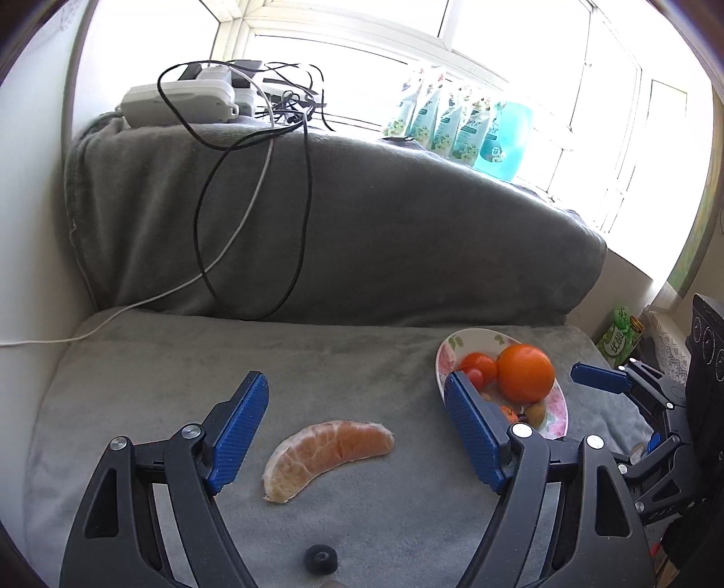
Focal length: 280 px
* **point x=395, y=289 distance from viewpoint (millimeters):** 329
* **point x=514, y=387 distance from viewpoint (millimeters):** 248
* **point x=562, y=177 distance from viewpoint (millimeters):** 1123
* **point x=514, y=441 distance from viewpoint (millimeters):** 67
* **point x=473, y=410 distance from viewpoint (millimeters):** 86
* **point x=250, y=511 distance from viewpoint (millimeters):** 141
